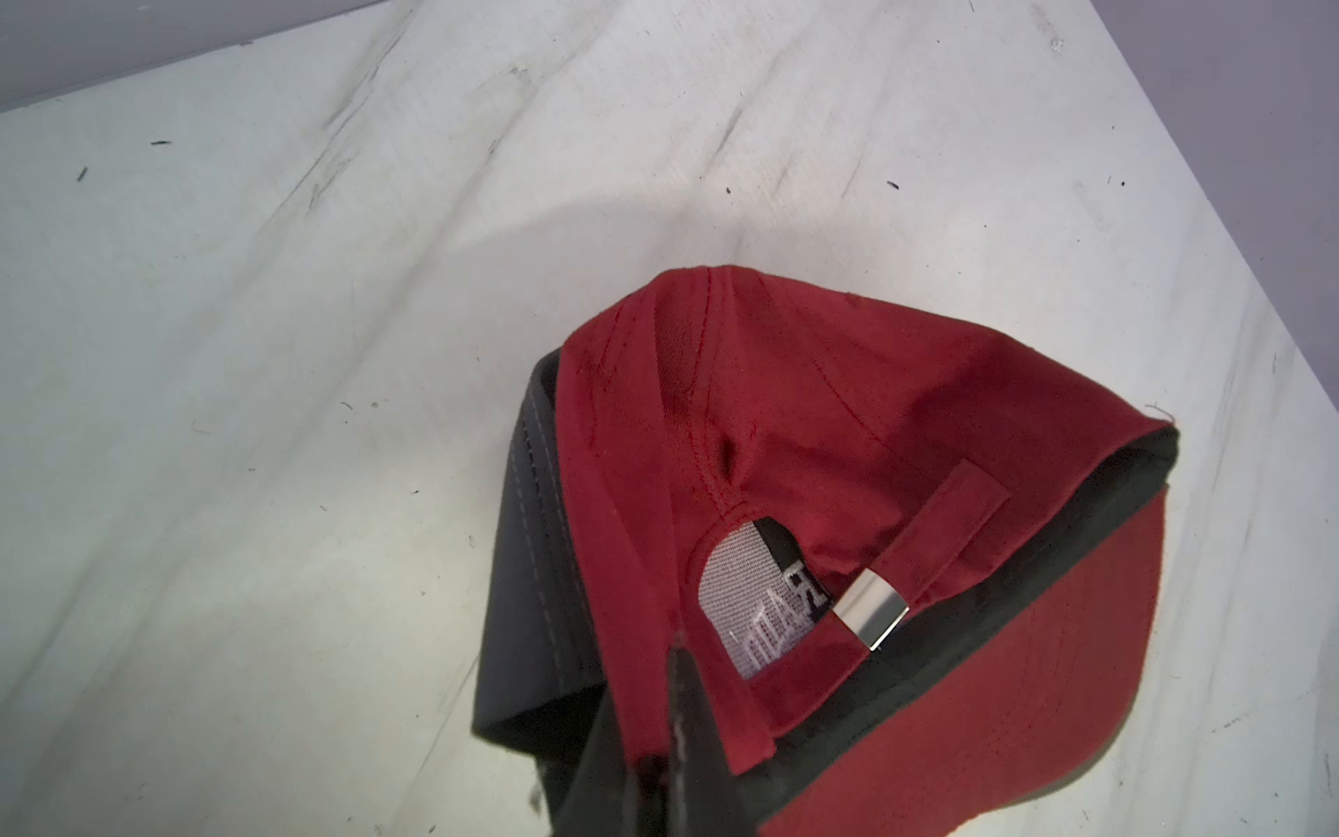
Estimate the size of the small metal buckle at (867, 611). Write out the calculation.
Physical size: about 2.1 cm
Edge pixels: (851, 629), (891, 586)
Apparent size = sqrt((891 - 851)^2 + (629 - 586)^2) = 59 px
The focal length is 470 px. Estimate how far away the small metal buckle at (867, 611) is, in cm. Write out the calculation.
Depth = focal length * physical size / apparent size = 470 * 2.1 / 59 = 16.7 cm
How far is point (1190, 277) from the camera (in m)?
0.307
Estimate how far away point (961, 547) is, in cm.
16.3
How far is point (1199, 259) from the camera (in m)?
0.312
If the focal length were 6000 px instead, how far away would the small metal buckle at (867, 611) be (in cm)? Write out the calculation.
Depth = focal length * physical size / apparent size = 6000 * 2.1 / 59 = 213.6 cm
